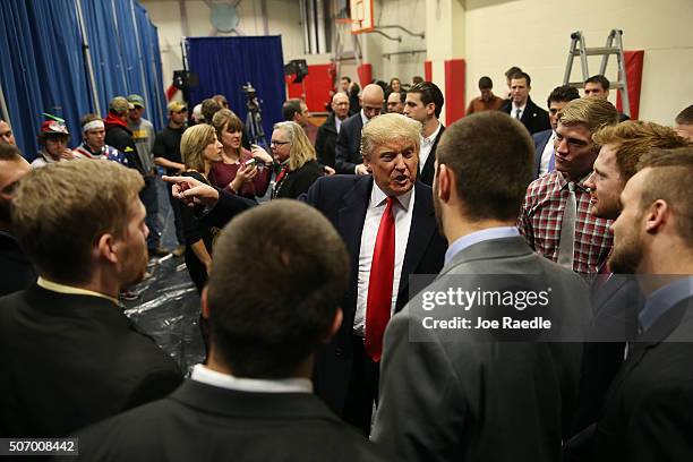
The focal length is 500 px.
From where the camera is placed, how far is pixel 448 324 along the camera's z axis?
3.25ft

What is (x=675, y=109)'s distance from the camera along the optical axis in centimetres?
501

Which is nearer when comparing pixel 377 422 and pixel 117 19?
pixel 377 422

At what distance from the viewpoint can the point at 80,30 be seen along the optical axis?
16.7ft

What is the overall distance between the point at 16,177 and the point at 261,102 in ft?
39.1

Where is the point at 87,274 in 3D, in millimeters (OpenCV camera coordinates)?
(-519, 87, 1004)

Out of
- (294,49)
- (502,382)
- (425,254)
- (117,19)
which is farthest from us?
(294,49)

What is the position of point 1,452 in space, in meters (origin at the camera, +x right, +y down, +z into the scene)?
(-0.65, 0.42, 0.95)

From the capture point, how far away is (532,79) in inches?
279

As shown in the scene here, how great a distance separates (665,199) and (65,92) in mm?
4602

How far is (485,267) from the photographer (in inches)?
40.9

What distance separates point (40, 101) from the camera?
12.4 feet

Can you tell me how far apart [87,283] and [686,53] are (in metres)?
5.74

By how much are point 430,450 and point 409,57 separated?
42.1 feet

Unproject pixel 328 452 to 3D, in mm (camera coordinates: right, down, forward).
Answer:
(-22, 281, 635)

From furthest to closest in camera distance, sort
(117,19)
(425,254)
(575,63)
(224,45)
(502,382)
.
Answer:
(224,45) → (117,19) → (575,63) → (425,254) → (502,382)

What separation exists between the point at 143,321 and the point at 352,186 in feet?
8.07

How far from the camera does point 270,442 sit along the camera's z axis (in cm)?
62

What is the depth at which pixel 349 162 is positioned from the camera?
13.6 feet

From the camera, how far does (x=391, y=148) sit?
194cm

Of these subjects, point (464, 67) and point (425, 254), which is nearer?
point (425, 254)

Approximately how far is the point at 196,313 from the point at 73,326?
304 centimetres
